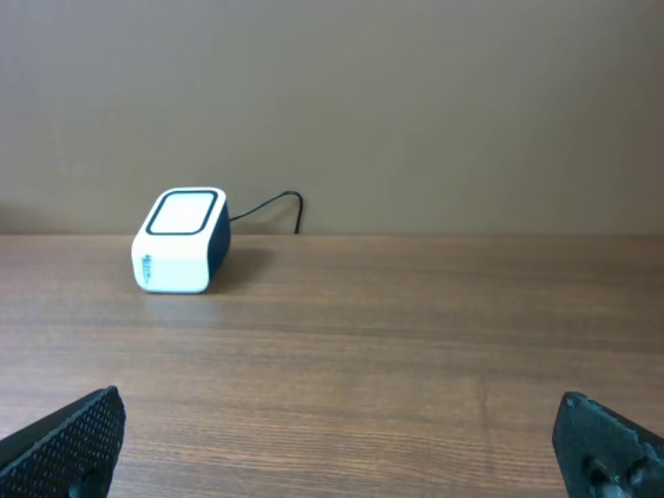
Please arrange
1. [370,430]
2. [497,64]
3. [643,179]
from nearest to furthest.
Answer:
1. [370,430]
2. [497,64]
3. [643,179]

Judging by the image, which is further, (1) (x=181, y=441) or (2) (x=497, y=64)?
(2) (x=497, y=64)

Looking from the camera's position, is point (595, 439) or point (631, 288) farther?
point (631, 288)

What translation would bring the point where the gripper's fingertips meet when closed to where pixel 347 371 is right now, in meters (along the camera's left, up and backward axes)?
(-0.012, -0.068, -0.283)

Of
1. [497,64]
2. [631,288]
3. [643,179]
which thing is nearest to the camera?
[631,288]

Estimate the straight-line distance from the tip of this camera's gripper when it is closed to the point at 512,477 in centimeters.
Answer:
24.4

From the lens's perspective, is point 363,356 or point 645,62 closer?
point 363,356

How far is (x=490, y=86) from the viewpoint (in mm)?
530

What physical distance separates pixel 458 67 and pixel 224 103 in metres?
0.294

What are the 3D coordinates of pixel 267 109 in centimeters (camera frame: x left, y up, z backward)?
(8.2, 17.9, -57.7)

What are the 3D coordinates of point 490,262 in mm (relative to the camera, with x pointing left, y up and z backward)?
(-190, -16, -535)

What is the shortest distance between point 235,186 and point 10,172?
0.345m

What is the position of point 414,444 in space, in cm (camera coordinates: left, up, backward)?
(-5.7, -13.5, -30.8)

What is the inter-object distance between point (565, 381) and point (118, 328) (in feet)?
1.363

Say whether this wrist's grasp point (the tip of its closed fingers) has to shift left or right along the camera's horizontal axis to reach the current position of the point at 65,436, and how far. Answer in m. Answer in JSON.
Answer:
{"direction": "left", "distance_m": 0.046}

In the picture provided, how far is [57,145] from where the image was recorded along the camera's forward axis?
0.637 metres

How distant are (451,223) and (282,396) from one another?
36.1 cm

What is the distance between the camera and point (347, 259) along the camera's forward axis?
0.562 meters

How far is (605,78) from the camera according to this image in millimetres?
510

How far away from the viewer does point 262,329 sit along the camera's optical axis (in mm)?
438

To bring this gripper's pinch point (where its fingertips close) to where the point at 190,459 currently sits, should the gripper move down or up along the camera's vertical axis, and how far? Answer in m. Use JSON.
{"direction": "down", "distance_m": 0.109}

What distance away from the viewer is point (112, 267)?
579 mm

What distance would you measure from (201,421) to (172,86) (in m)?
0.430

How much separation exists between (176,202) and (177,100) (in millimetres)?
144

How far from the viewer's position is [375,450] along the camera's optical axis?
0.306 m

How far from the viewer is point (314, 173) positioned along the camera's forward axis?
607mm

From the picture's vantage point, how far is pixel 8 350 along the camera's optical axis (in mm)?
432
